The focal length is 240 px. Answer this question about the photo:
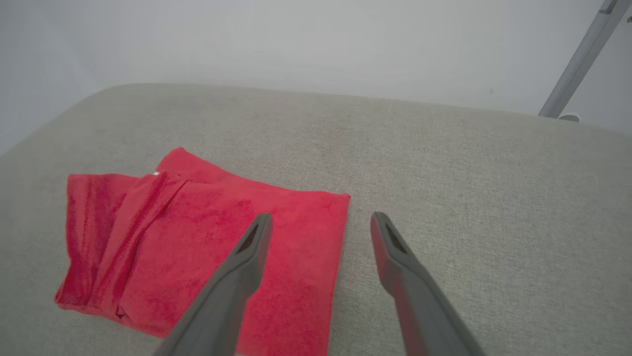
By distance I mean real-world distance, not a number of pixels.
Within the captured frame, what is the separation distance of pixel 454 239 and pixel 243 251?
0.200 m

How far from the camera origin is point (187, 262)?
0.576 feet

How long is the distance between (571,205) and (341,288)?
24.0 cm

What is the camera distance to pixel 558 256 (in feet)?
0.648

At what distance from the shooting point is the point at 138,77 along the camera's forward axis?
0.751 meters

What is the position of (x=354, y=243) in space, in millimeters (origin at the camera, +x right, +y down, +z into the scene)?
(34, 62, 220)

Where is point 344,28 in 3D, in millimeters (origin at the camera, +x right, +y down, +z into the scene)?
(56, -295, 489)

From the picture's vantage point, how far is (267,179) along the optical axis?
11.04 inches

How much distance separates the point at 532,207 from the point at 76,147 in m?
0.633

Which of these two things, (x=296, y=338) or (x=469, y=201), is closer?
(x=296, y=338)

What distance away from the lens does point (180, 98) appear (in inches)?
18.22

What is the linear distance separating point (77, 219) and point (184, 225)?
0.244 ft

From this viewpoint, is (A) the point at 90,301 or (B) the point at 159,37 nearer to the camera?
(A) the point at 90,301

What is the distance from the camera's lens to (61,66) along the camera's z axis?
801mm

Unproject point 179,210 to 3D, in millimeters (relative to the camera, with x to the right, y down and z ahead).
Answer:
(-112, 29, 197)

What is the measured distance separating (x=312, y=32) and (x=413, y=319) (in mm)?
563

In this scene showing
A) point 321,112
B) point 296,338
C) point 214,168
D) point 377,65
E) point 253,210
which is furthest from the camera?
point 377,65

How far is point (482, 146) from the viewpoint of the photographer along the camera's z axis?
0.296 metres

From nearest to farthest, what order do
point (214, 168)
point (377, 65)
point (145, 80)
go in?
point (214, 168) < point (377, 65) < point (145, 80)

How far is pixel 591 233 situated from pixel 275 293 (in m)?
0.281

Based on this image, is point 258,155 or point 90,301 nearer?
point 90,301

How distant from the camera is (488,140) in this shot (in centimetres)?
30.4

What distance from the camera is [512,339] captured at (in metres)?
0.164
